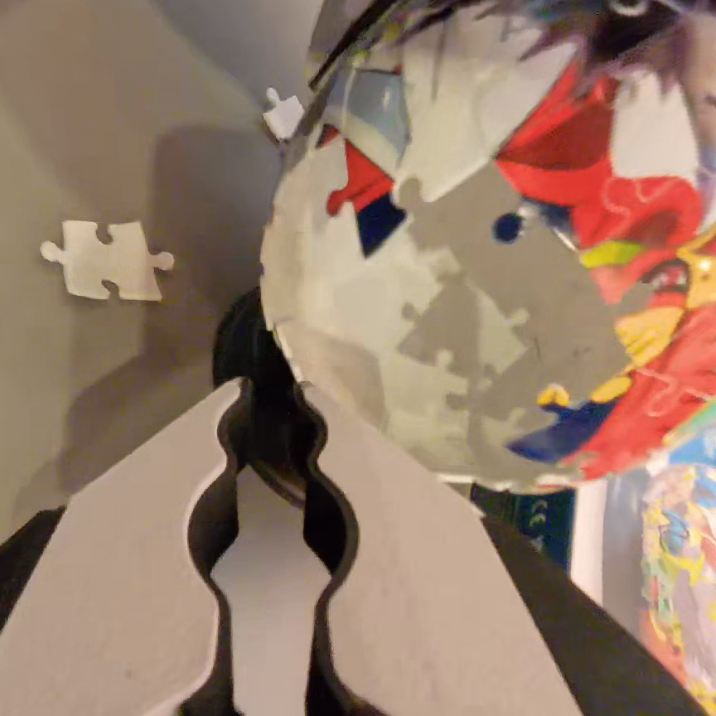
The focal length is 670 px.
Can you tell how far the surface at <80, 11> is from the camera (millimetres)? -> 245mm
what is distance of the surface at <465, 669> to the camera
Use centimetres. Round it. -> 7cm
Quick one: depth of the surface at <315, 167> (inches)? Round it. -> 6in
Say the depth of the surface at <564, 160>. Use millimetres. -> 123mm
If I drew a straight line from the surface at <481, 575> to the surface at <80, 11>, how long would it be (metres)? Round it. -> 0.25m
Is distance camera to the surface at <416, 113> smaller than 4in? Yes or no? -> no
